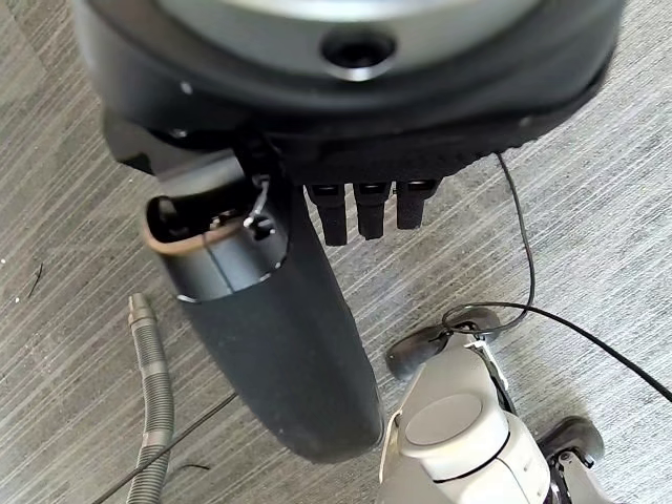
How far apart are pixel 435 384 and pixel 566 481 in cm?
34.7

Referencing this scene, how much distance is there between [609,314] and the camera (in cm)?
48.2

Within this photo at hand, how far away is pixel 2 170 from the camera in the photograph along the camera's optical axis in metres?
0.757

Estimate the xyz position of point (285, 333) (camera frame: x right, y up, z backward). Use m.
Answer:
(-0.012, -0.017, -0.076)

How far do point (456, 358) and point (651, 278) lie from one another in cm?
35.4

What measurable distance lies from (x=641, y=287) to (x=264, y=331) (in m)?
0.620

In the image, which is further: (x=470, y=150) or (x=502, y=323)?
(x=502, y=323)

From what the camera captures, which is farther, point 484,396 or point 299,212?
point 484,396

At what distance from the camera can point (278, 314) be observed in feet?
0.240

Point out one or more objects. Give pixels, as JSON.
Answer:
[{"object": "grey hose", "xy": [155, 398]}]

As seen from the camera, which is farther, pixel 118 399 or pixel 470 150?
pixel 118 399

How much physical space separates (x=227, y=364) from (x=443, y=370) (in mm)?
307

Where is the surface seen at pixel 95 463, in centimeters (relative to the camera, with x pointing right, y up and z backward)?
(-51.3, -43.0, -66.7)

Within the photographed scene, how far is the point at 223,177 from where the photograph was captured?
6.6 centimetres

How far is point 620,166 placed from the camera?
476mm

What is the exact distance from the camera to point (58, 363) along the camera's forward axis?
2.285 ft

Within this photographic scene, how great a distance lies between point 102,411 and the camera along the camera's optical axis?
0.663 meters

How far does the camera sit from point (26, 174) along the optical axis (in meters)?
0.733
